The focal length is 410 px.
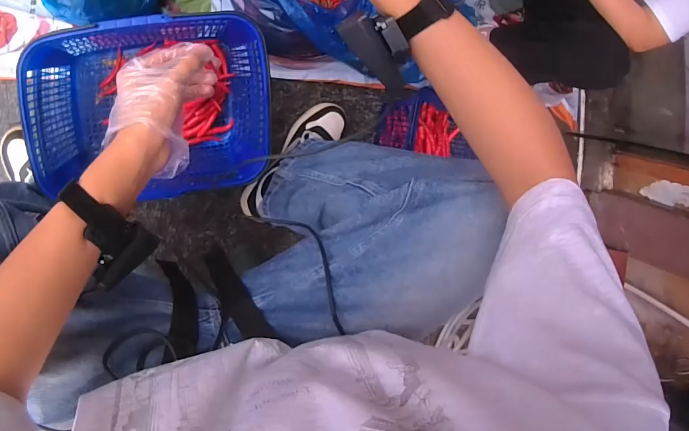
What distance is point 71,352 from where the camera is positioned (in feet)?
1.004

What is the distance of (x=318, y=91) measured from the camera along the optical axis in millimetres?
804

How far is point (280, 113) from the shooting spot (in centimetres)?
76.9

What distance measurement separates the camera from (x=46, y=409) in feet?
0.935

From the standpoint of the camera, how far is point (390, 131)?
0.902 meters

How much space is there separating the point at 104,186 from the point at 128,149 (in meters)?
0.041

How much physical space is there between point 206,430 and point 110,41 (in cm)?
54.3

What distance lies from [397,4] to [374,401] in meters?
0.298

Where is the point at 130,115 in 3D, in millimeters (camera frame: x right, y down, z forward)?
(-192, -91, 326)

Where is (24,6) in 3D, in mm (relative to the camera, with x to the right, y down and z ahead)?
(-542, -369, 478)

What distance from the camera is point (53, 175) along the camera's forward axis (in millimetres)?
461

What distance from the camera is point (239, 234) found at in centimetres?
79.8

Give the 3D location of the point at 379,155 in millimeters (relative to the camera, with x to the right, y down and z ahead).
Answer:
(54, -90, 613)

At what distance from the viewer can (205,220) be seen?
75.8cm

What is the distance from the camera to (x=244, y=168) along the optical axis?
537 millimetres
